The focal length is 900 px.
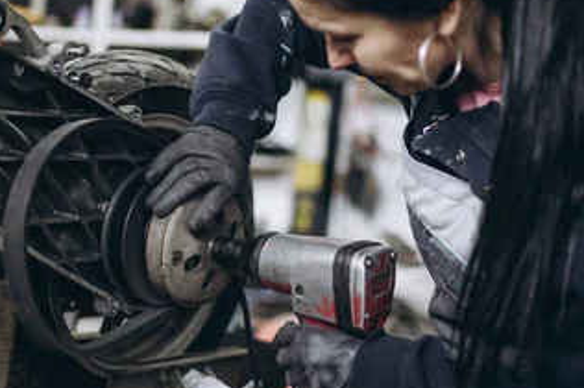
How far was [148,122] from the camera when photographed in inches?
50.2

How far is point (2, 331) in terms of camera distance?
0.99 metres

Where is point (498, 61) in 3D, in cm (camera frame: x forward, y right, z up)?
(97, 22, 14)

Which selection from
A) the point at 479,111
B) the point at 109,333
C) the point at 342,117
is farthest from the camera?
the point at 342,117

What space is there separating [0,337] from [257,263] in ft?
1.12

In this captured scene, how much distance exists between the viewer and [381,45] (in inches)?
35.8

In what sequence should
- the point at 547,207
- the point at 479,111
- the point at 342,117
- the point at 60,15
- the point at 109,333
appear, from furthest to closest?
the point at 60,15, the point at 342,117, the point at 109,333, the point at 479,111, the point at 547,207

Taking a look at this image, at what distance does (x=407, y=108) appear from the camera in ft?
4.03

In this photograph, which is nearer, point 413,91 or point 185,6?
point 413,91

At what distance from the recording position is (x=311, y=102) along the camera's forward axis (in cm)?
348

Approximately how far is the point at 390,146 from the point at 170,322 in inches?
97.2

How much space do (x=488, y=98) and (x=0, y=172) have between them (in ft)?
1.88

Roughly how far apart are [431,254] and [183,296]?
13.0 inches

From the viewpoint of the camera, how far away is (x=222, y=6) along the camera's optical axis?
407 centimetres

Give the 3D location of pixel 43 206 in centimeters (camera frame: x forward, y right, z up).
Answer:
(108, -30, -1)

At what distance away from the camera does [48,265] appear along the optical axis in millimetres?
1038

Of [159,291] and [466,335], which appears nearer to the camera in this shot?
[466,335]

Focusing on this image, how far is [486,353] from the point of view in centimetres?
92

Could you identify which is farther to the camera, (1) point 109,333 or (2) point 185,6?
(2) point 185,6

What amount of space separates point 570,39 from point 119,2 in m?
3.73

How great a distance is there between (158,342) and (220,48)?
0.44m

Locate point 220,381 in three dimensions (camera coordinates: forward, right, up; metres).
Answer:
(1.37, -0.11, -0.29)

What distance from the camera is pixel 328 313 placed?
1.12 m
